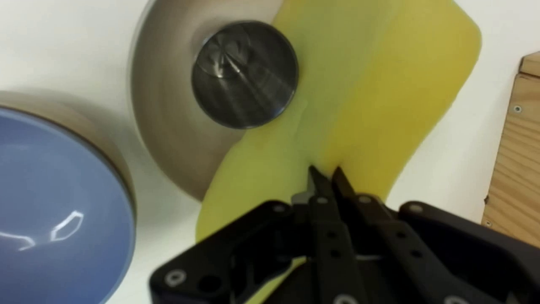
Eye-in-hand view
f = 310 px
Tell me how far it is between the metal cup @ x=244, y=72 and the soft yellow sheet @ x=387, y=51.
Answer:
7.6 cm
Identify the one closer to the camera: the glossy blue bowl or the metal cup.
Answer:
the metal cup
I need the width of the metal cup.
Answer:
6.1 cm
Camera distance of the soft yellow sheet?
Answer:
14.8 cm
